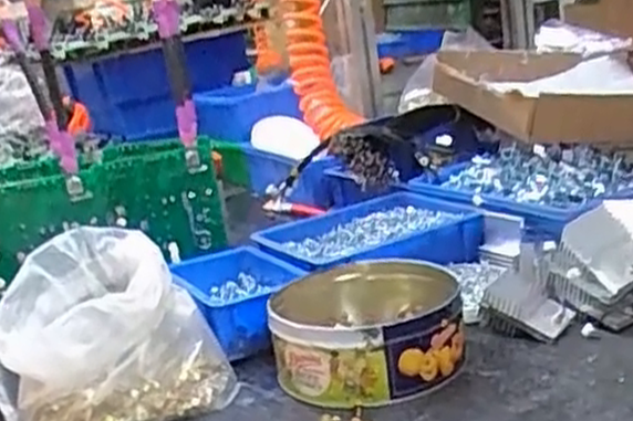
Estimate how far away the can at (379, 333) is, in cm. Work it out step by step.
Endpoints: (269, 333), (465, 333)
True size ≈ 15.5 cm
Apparent size = 465 − 269 = 196 px
Focal length ≈ 840 px
Depth = focal length × true size / apparent size = 840 × 15.5 / 196 = 66.4 cm
